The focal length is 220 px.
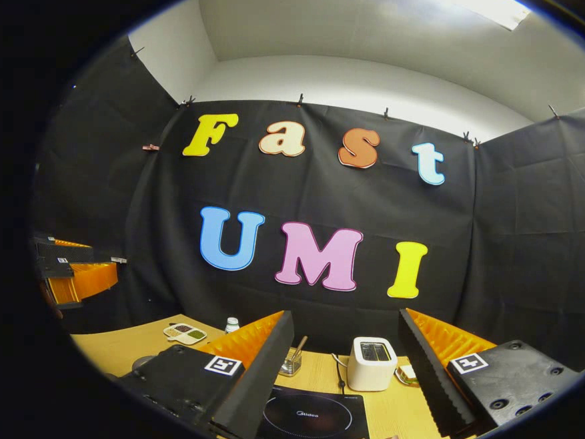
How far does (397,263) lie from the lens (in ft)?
3.01

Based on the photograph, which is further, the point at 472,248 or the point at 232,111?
the point at 232,111

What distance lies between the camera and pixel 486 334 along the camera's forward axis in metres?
0.56

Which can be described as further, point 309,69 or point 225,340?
point 309,69

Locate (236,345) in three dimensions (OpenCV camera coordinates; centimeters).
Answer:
(-3.8, 8.1, 10.2)

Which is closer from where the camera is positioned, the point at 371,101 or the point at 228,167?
the point at 228,167

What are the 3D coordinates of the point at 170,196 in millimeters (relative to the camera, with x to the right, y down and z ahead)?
(-711, -139, 1079)

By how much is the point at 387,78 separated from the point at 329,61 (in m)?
0.64

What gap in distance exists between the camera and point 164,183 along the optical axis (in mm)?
1079

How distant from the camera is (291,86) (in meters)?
1.47

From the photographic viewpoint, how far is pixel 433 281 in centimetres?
86.5

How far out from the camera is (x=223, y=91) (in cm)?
154.7

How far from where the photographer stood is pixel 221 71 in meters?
1.68

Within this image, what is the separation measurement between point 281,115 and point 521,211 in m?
1.48

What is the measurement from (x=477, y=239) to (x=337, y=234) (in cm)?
79.9

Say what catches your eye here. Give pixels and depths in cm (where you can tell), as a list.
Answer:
- white divided dish [185,333]: 69.9 cm
- glass jar [291,362]
- sandwich [409,374]: 46.0 cm
- bottle cap [231,321]: 65.3 cm
- toaster [371,364]: 44.5 cm
- induction cooktop [311,419]

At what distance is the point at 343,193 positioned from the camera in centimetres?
103.2

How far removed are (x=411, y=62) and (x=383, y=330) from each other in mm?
2881
